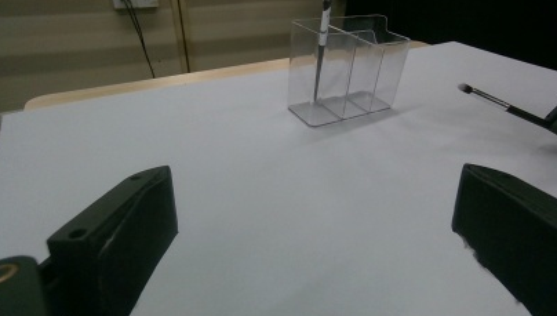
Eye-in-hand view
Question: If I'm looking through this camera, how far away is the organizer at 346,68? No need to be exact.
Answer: 31 cm

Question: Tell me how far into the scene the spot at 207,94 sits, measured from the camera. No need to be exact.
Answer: 39 cm

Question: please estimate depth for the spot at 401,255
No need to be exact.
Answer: 20 cm

